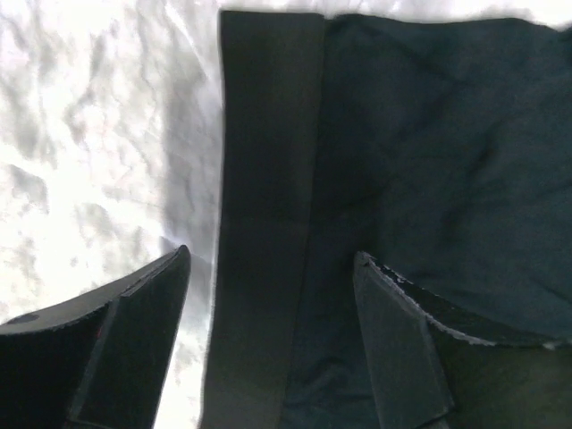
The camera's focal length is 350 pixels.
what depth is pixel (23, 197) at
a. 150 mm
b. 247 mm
a.
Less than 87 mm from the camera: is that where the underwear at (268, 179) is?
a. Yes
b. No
b.
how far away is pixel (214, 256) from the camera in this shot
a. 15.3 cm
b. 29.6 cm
a.
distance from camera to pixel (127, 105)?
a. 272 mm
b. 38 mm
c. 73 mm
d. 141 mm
d.
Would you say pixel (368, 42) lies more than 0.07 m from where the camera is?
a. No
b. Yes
b.
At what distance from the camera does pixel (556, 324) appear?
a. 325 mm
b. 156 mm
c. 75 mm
b.
